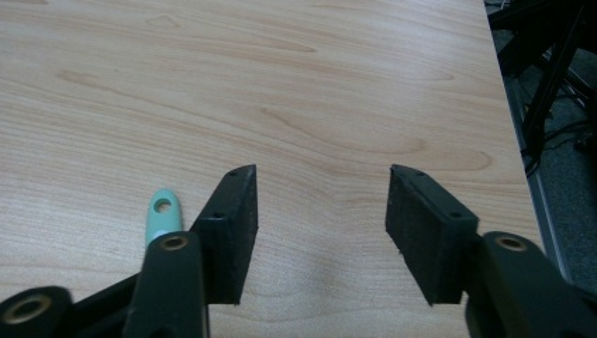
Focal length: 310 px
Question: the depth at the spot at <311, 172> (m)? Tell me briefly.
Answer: The estimated depth of the spot at <311, 172> from the camera is 0.166 metres.

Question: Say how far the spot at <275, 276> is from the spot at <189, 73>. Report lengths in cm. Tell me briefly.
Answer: A string stretched from the spot at <275, 276> to the spot at <189, 73> would measure 12.8 centimetres.

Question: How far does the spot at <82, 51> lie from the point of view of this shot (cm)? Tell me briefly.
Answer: From the lens, the spot at <82, 51> is about 18.1 centimetres away.

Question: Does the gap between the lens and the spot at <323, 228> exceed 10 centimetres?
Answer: Yes.

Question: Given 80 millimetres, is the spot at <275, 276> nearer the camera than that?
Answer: No.

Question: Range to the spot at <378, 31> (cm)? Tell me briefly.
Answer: The z-distance from the camera to the spot at <378, 31> is 22.7 centimetres.

